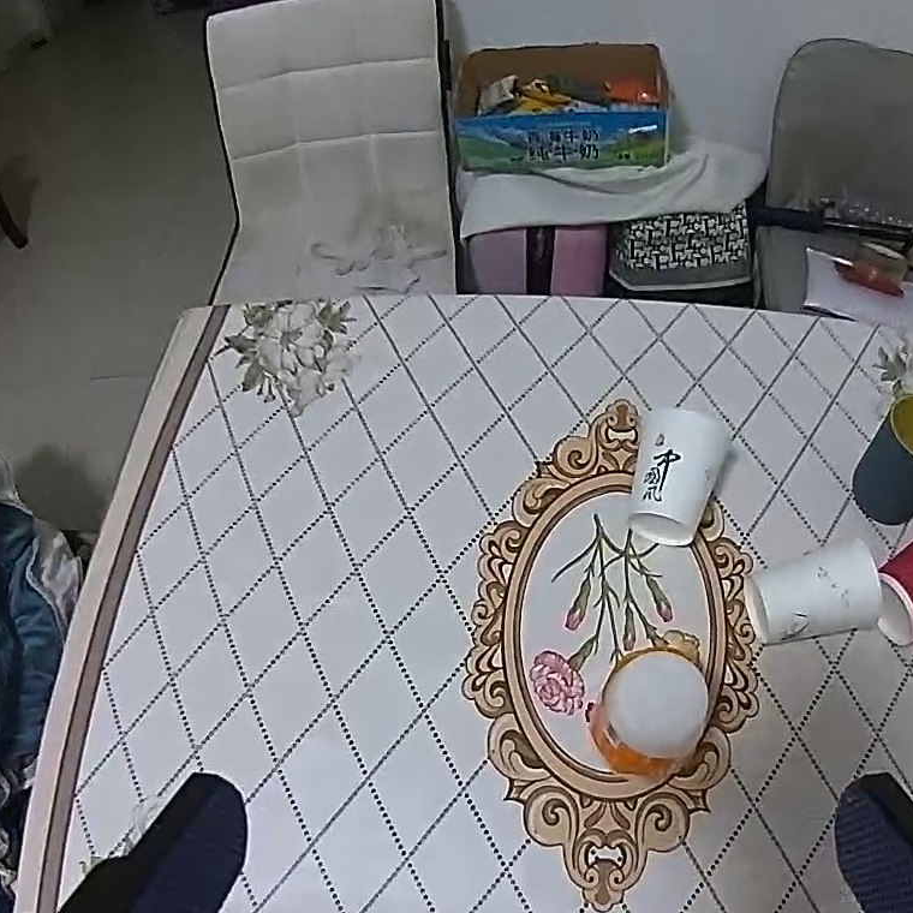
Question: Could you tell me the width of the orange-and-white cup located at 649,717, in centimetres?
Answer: Roughly 6.5 centimetres.

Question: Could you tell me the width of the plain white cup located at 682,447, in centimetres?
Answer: Roughly 6.0 centimetres.

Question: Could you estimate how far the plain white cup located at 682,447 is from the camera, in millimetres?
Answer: Roughly 534 millimetres.

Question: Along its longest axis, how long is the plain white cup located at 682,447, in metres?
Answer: Roughly 0.102 metres.

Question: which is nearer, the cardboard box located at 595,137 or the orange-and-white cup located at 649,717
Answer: The orange-and-white cup.

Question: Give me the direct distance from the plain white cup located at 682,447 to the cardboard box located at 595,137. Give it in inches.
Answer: Roughly 28.7 inches.

